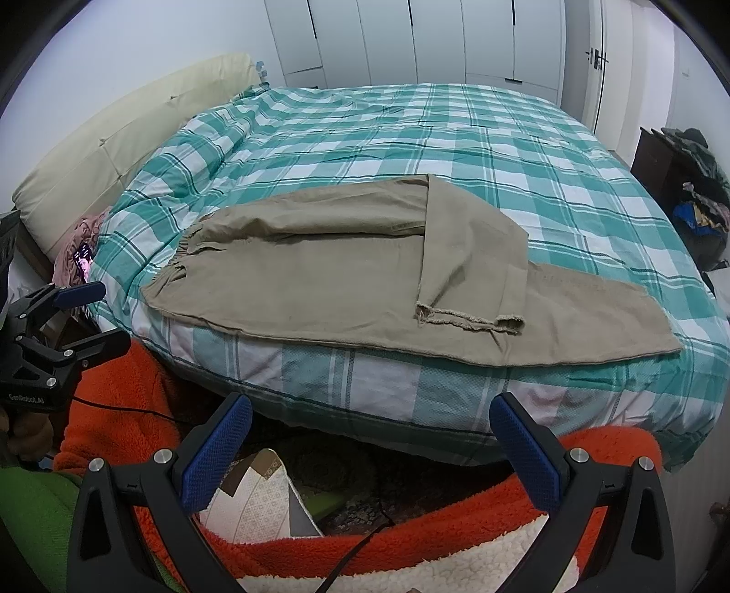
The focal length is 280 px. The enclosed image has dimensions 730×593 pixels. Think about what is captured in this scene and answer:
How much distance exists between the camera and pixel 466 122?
0.761 m

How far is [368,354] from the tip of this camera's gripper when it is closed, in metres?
0.189

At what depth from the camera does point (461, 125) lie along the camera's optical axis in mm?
744

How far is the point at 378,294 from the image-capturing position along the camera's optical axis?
14.26 inches

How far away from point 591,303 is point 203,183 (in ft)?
3.549

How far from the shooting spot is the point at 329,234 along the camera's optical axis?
18.68 inches

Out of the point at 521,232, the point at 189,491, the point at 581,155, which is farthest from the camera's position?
the point at 581,155

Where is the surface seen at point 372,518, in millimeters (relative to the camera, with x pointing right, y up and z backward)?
(5, -531, -583)

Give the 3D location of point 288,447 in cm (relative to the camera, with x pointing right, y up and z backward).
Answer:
(-23.5, -38.5, -71.8)

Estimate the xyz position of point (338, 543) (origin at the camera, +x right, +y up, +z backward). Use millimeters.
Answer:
(-26, -190, -173)

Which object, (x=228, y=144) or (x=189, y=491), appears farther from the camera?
(x=228, y=144)

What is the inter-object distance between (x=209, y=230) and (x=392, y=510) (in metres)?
0.796

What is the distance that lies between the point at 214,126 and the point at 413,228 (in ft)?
3.166

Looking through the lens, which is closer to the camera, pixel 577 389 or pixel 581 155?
pixel 577 389

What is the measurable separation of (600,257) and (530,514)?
442 mm

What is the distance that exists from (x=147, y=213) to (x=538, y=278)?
2.955 ft

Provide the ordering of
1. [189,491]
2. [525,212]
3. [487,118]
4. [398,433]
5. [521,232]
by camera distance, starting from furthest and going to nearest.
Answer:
[487,118] > [525,212] > [521,232] > [398,433] > [189,491]

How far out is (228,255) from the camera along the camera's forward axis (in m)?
0.487

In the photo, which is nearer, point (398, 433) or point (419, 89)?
point (398, 433)

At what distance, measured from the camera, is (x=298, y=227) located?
18.57 inches

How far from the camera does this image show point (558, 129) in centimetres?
72.3

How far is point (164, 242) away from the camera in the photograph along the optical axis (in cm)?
58.1

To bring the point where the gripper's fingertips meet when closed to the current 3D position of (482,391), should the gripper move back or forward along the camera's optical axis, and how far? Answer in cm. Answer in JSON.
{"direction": "forward", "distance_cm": 15.7}

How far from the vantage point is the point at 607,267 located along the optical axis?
35.4cm

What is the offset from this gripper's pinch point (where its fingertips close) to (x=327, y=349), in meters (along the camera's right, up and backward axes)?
(-0.051, -0.007, -0.200)

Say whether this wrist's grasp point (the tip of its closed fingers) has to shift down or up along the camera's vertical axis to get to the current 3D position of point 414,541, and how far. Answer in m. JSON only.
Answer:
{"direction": "down", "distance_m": 0.138}

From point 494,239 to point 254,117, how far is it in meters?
1.206
